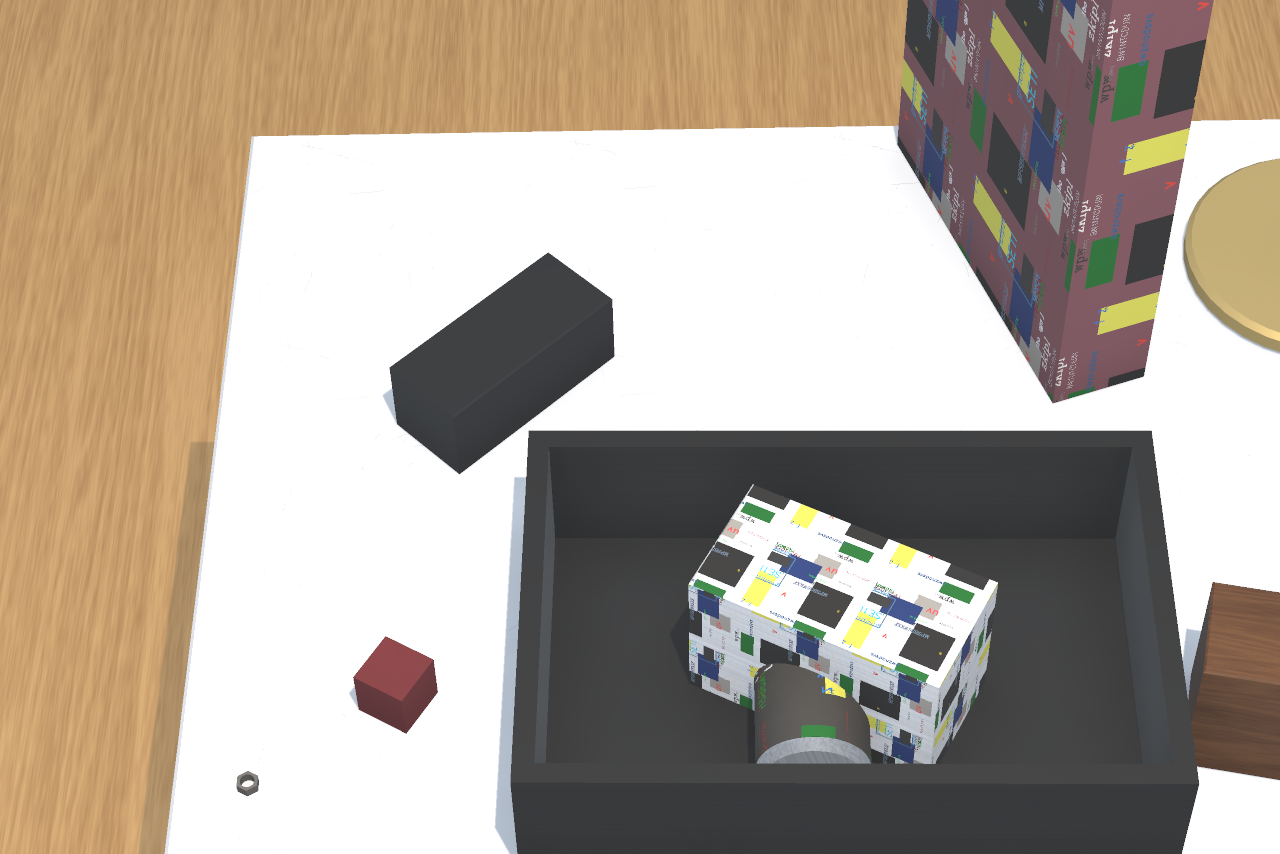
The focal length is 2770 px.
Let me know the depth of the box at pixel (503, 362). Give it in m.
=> 1.41 metres
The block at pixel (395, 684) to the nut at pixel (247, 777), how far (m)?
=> 0.08 metres
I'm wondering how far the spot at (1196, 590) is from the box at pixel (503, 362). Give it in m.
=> 0.36 metres
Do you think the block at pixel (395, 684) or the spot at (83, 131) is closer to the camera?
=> the block at pixel (395, 684)
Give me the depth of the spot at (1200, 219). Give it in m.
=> 1.51 metres
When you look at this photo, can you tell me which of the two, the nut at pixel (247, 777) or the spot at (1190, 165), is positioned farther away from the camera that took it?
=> the spot at (1190, 165)
